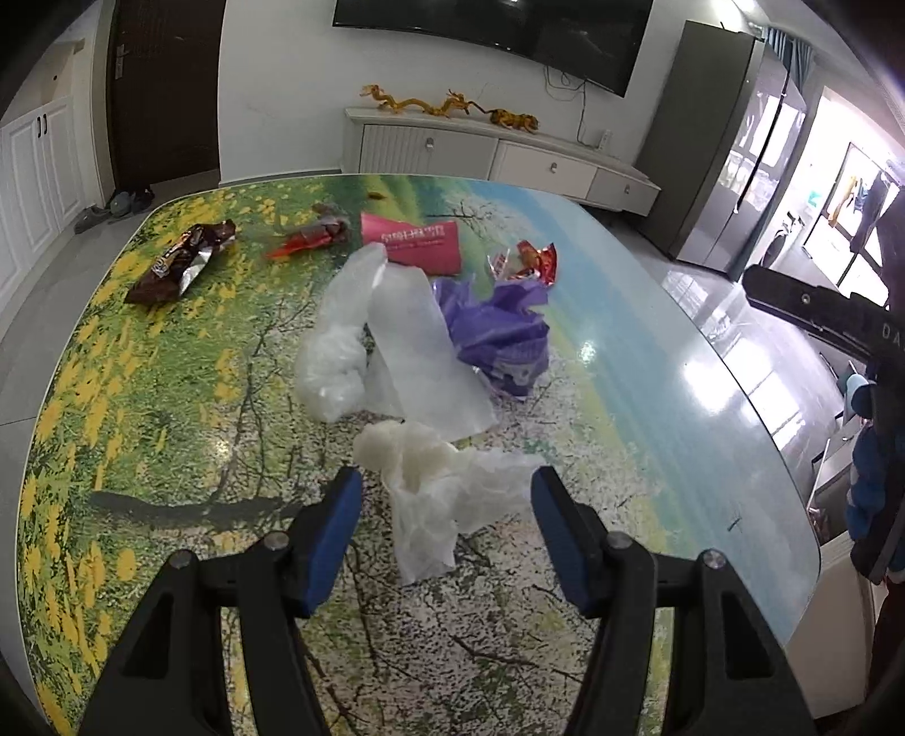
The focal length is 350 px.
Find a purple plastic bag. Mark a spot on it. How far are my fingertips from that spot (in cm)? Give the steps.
Where the fingertips would meet: at (447, 472), depth: about 13.1 cm
Purple plastic bag: at (498, 336), depth: about 15.1 cm
Ahead = object depth - fingertip depth = 15.1 - 13.1 = 2.0 cm
Right of the fingertips: about 2.2 cm
Down from the fingertips: about -5.5 cm
Distance = sqrt(ahead^2 + right^2 + down^2) = sqrt(2.0^2 + 2.2^2 + (-5.5)^2) = 6.3 cm
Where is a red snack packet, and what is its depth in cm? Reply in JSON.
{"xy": [429, 246], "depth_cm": 22.8}
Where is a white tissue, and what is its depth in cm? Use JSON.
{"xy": [447, 491], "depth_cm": 12.2}
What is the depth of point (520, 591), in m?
0.124
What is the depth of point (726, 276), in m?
2.057
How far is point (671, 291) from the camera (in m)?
1.445
